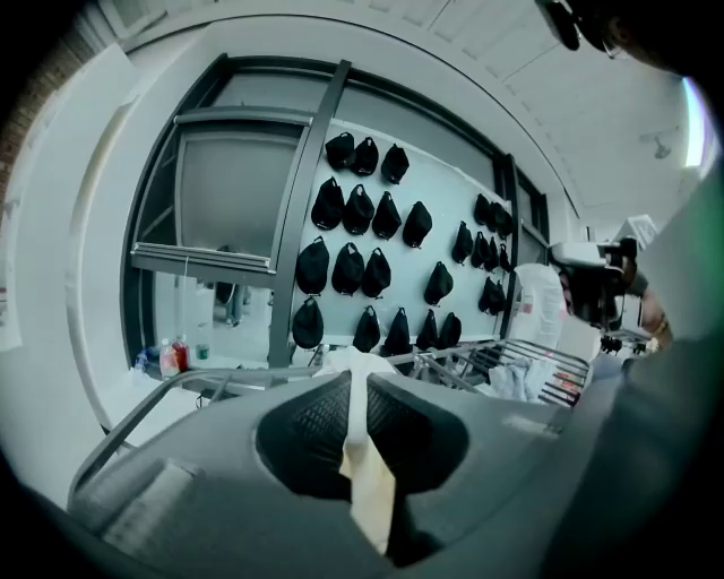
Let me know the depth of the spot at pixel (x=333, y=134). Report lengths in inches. It's roughly 30.4 in from the lens.
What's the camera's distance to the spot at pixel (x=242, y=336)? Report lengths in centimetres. I'd say 85.2 cm.
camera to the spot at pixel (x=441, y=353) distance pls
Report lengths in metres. Somewhere near 0.541 m.
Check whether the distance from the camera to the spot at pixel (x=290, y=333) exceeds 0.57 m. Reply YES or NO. YES
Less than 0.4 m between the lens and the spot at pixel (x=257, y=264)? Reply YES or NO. NO
